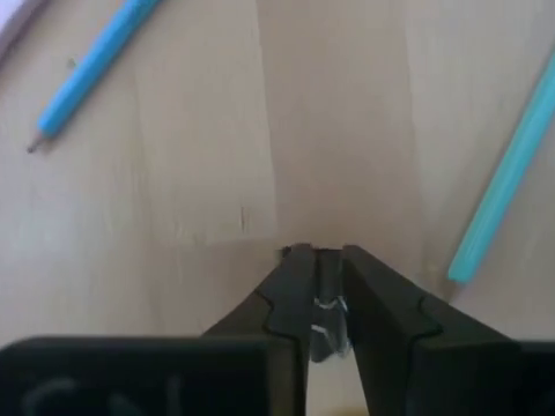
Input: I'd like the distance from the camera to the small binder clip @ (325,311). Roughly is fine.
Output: 12 cm.
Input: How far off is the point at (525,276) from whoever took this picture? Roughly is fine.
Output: 11 cm from the camera.
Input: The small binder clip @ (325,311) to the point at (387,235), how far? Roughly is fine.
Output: About 3 cm.
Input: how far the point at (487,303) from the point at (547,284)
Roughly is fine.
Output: Just about 2 cm.
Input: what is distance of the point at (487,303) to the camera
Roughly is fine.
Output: 12 cm from the camera.
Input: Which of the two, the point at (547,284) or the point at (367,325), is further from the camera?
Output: The point at (547,284) is deeper.
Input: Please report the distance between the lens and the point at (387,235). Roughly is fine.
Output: The camera is 12 cm from the point at (387,235).
